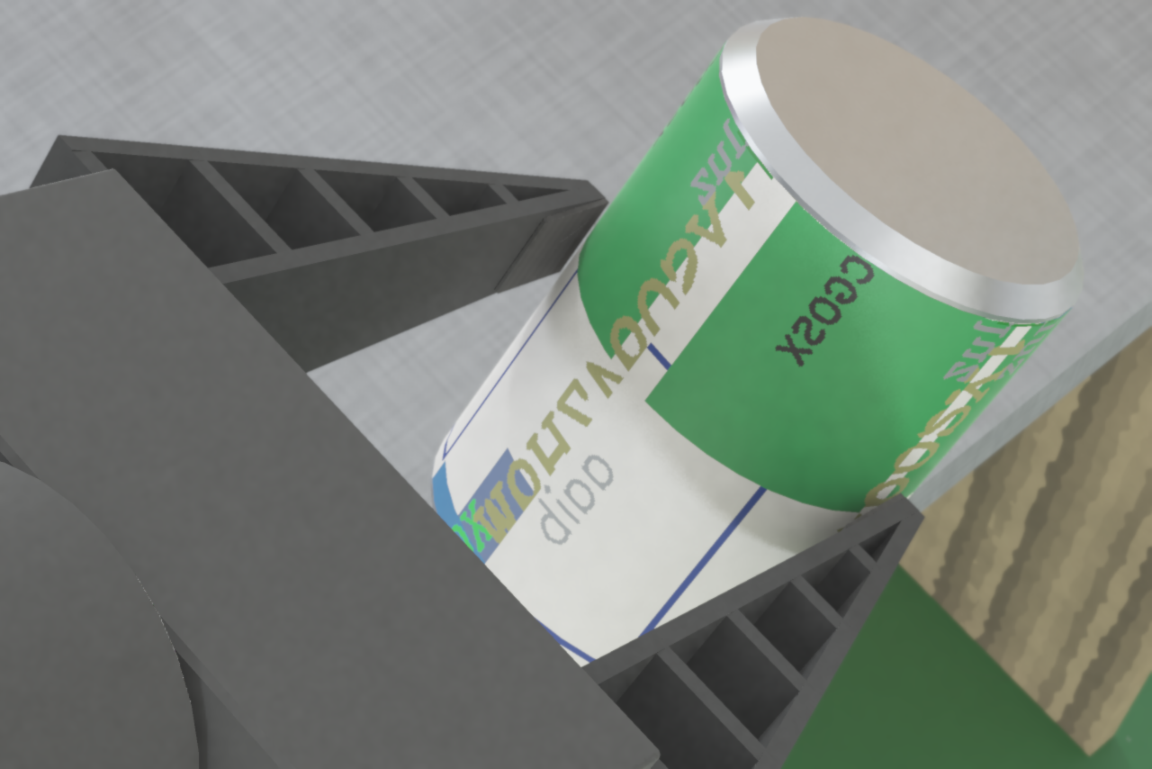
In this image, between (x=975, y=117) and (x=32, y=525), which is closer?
(x=32, y=525)

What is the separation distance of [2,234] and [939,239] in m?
0.156

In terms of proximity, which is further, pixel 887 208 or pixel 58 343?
pixel 887 208

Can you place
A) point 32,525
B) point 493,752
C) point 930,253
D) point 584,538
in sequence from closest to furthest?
point 32,525 → point 493,752 → point 930,253 → point 584,538

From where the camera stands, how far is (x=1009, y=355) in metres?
0.442

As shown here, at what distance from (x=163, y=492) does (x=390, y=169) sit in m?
0.122

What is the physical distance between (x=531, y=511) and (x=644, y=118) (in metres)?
0.440

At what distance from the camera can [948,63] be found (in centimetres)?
90.7

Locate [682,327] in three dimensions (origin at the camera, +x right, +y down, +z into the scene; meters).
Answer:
(0.018, -0.009, 0.441)

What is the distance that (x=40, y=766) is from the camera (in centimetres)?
28.9

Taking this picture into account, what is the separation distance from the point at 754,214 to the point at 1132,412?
2.778ft

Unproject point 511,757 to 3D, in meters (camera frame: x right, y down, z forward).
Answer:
(-0.008, 0.046, 0.329)

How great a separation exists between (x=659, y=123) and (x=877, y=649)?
70.3cm

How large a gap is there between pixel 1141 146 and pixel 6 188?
0.377m

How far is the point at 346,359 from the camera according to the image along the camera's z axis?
33.28 inches

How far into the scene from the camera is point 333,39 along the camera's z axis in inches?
35.58

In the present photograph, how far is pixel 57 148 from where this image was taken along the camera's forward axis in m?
0.388

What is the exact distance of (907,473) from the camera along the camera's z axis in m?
0.457

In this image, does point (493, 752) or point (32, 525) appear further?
point (493, 752)

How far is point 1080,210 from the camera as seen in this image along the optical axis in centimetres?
88.0

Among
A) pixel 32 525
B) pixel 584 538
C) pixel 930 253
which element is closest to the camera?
pixel 32 525

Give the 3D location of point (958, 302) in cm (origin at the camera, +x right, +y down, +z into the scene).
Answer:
(6.1, -1.3, 42.6)

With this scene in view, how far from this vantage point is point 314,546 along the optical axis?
1.108 feet
